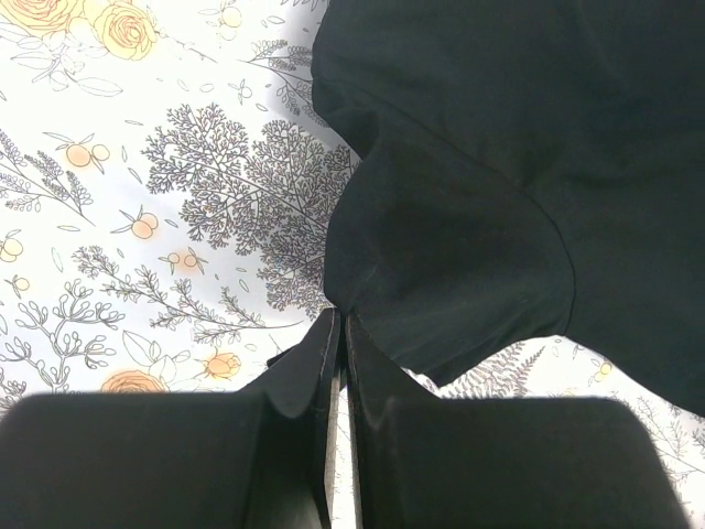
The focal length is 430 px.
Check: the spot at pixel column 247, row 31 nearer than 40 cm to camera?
Yes
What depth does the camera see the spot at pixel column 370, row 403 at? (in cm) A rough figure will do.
7 cm
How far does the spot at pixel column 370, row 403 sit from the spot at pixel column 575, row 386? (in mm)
302 mm
